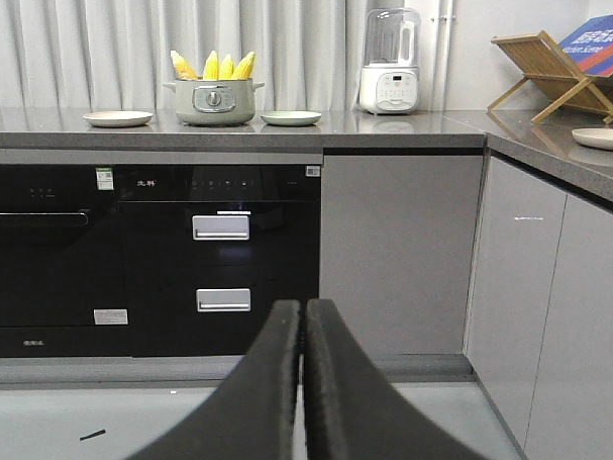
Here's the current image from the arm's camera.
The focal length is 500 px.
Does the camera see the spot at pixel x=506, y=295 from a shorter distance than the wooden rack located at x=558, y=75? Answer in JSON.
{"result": true}
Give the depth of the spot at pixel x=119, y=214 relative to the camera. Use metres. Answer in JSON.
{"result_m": 1.44}
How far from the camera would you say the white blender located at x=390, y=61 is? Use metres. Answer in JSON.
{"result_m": 1.79}
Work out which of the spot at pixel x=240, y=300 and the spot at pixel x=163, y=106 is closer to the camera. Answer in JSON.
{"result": "spot at pixel x=240, y=300"}
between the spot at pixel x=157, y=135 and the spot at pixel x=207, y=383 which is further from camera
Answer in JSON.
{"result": "spot at pixel x=207, y=383"}
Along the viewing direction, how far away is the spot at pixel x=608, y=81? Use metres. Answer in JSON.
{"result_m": 1.44}
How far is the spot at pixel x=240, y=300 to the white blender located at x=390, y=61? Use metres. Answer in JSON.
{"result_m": 1.00}
